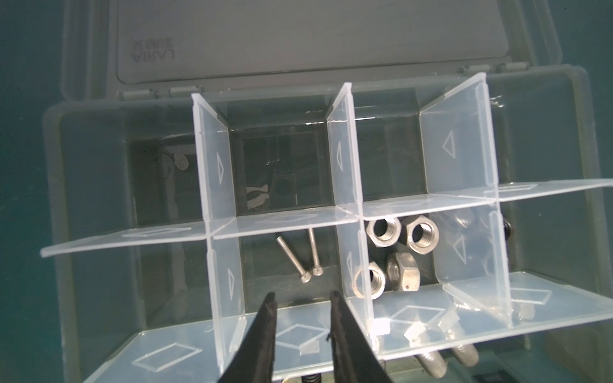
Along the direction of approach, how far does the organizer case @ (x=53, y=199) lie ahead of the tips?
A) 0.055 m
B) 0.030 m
B
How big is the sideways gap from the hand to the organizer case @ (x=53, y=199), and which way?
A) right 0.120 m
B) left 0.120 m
B
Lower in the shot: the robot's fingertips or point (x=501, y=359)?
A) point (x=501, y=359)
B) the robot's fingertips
A
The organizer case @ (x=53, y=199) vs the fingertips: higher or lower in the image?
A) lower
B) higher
B
